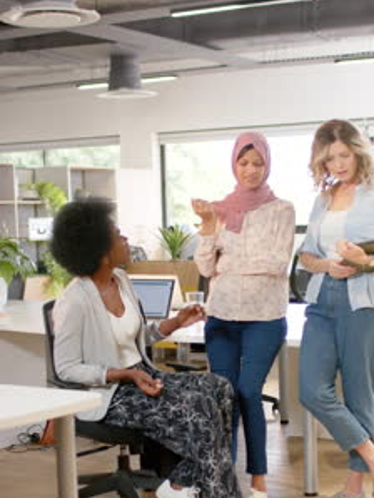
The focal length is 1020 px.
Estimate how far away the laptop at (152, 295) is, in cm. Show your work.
Opposite edges: (130, 281), (175, 281)
Actual size ≈ 22.1 cm
Apparent size = 175 - 130 = 45 px
Depth = focal length · actual size / apparent size = 1020 · 22.1 / 45 = 500.9 cm
